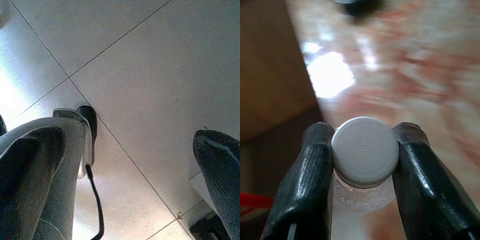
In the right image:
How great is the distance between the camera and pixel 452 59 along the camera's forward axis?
29.0cm

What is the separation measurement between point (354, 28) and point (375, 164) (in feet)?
1.260

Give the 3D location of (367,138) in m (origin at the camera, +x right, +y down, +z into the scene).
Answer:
(0.003, 0.008, 0.085)

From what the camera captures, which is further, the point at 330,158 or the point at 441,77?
the point at 441,77

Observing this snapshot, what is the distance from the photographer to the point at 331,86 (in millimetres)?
325

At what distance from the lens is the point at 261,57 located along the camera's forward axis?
0.918 meters

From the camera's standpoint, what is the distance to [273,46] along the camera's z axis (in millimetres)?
903

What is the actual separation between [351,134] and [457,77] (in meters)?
0.233

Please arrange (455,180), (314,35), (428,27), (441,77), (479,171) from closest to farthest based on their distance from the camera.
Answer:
(455,180), (479,171), (441,77), (428,27), (314,35)

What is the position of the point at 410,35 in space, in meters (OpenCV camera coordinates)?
(0.084, -0.141, 0.346)

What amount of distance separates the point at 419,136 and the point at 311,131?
0.152ft

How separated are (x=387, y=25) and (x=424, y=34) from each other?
0.078 metres

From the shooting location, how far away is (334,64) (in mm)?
358

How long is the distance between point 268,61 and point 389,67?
0.812 m

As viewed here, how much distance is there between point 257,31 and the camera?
851mm

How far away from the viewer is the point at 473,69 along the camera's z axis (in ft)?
0.886

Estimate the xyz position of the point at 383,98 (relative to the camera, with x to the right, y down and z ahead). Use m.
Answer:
(0.031, -0.029, 0.282)

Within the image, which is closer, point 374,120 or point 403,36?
point 374,120

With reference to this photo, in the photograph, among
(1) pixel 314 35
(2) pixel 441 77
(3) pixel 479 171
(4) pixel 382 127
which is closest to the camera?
(4) pixel 382 127

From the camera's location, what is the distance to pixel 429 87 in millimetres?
272

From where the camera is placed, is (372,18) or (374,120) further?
(372,18)

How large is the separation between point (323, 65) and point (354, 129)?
11.91 inches

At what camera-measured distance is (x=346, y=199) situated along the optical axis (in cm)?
11.1
